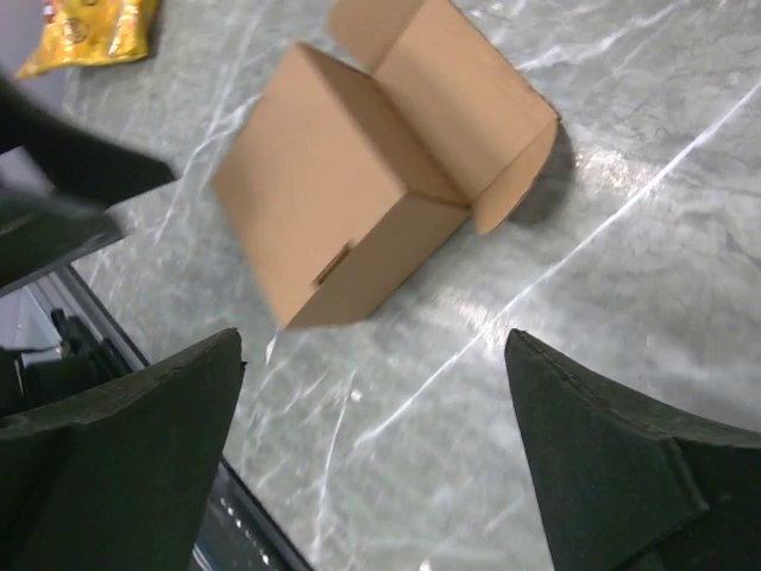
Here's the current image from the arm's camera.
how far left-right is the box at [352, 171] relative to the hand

left: 0.012 m

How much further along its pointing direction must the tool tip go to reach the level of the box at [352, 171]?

~0.091 m

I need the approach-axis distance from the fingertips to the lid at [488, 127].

~0.131 m

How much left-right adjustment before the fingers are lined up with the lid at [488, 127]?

right: 0.054 m

